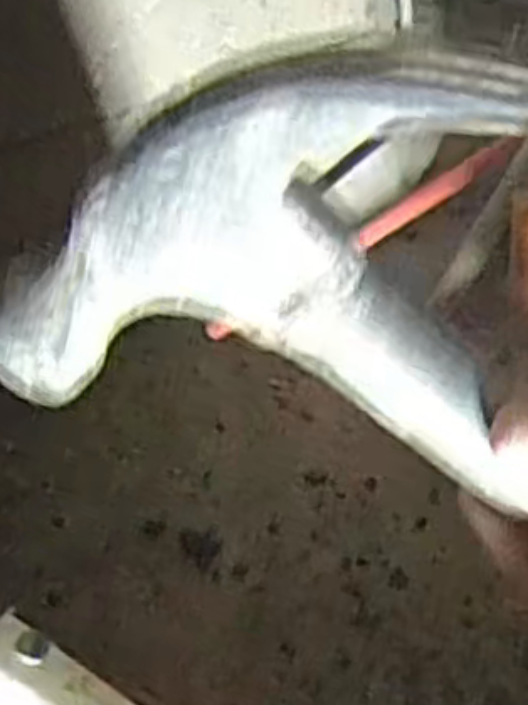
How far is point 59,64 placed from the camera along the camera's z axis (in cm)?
158.1

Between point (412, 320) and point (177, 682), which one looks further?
point (177, 682)

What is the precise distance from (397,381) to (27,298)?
8.4 cm

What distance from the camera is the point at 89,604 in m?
1.494

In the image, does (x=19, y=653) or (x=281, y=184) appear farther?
(x=19, y=653)

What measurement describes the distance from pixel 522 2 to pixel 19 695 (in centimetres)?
164.4

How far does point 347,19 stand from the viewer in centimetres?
164.9

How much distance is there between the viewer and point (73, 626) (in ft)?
4.890

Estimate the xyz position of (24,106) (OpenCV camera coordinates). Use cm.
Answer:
(-32.5, -33.8, 160.1)

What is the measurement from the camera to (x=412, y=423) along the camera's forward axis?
0.269m

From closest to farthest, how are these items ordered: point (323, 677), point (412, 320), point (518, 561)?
point (412, 320), point (518, 561), point (323, 677)

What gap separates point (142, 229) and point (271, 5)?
1.491 meters

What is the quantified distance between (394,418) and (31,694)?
119 mm

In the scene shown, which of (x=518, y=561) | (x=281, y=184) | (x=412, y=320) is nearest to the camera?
(x=281, y=184)

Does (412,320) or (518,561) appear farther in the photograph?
(518,561)

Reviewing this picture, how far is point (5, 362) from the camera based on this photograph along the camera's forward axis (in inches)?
10.05

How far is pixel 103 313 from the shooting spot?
0.251 m

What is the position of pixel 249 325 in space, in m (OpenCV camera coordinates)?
(-0.003, -0.006, 0.254)

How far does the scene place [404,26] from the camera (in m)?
1.686

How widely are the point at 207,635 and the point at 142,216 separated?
1.296 metres

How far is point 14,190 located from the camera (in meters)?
1.664

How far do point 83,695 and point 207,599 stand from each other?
119.1 cm

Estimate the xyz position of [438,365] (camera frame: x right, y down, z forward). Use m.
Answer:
(0.040, 0.003, 0.263)
